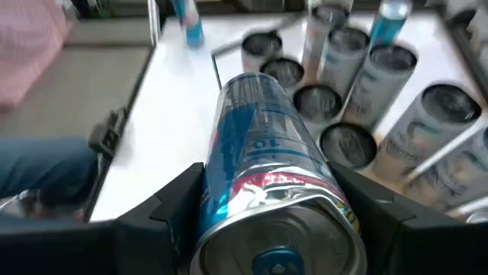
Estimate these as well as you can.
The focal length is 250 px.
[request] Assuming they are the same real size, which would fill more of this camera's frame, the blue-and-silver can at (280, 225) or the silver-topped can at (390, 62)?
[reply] The blue-and-silver can
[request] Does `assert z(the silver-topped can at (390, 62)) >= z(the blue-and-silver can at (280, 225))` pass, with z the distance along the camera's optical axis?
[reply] Yes
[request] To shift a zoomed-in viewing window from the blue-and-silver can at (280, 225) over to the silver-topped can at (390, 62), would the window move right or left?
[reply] Right
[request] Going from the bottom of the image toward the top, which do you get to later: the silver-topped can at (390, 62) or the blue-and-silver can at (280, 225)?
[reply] The silver-topped can
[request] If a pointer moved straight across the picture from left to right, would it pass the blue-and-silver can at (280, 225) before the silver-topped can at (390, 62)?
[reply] Yes
